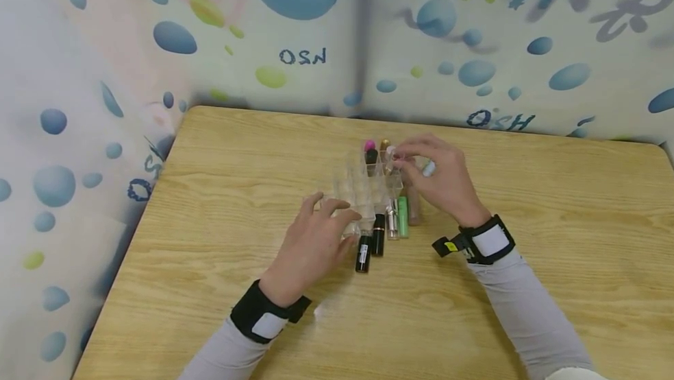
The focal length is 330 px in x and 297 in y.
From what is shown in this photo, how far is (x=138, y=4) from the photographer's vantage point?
478 mm

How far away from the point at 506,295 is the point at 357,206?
0.27 meters

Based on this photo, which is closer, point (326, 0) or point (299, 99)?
point (326, 0)

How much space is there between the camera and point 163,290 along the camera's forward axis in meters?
0.53

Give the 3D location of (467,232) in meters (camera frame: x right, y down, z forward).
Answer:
(0.180, 0.064, 0.442)

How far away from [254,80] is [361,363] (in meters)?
0.56

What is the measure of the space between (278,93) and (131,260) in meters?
0.41

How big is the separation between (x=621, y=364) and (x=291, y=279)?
508 mm

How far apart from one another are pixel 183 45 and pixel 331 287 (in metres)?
0.52

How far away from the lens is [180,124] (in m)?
0.67

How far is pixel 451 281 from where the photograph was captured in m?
0.53

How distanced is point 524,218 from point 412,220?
0.679 feet

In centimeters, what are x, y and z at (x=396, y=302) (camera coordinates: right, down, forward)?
(9.4, 19.8, 51.7)

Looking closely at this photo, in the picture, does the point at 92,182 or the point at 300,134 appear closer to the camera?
the point at 92,182

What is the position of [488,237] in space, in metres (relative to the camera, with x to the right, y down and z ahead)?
(0.200, 0.070, 0.421)

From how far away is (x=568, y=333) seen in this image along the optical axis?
0.39 m

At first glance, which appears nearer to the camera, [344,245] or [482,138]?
[344,245]

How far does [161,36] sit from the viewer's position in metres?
0.55

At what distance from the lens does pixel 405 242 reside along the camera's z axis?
1.825ft

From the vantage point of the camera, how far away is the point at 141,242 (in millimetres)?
560

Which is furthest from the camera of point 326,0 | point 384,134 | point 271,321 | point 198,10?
point 384,134

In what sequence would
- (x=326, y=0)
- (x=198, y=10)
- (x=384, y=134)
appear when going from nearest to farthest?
(x=326, y=0) → (x=198, y=10) → (x=384, y=134)

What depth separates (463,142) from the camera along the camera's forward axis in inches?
25.80
